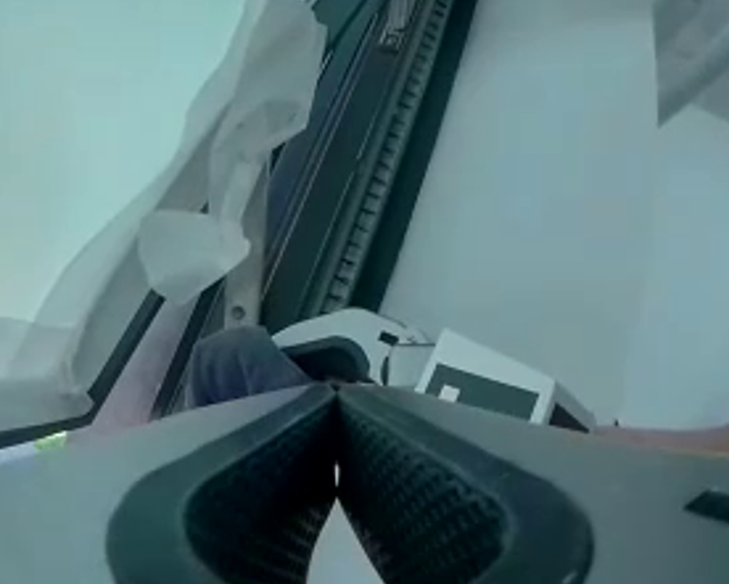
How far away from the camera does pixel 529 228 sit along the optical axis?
15.17 inches

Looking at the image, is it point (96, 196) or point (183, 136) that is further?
point (183, 136)

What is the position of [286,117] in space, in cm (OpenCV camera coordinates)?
(-6.2, -13.8, 29.4)

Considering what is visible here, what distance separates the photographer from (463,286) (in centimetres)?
38.0

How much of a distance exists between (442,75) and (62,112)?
35.7 cm

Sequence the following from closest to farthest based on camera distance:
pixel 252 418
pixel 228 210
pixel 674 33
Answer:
pixel 252 418
pixel 228 210
pixel 674 33

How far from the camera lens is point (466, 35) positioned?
399 mm

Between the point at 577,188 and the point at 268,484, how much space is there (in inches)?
16.38

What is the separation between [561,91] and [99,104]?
18.28 inches

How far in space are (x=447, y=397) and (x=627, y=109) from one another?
17.31 inches

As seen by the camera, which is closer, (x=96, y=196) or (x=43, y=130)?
(x=43, y=130)

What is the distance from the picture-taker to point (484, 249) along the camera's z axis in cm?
38.4

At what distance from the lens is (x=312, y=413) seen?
0.101 m

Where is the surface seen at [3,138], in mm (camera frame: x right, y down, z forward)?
(-190, -70, 152)

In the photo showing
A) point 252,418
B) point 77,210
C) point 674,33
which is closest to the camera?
point 252,418

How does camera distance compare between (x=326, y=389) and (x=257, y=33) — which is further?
(x=257, y=33)

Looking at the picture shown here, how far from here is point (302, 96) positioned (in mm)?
297

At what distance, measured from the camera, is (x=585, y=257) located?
38.1 centimetres

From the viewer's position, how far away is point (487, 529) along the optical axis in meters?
0.069

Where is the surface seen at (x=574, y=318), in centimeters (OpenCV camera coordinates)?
(20.2, 3.2, 37.5)

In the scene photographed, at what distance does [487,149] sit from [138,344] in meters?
0.386

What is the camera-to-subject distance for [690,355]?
2.543 feet

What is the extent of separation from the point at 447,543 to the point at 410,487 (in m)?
0.014
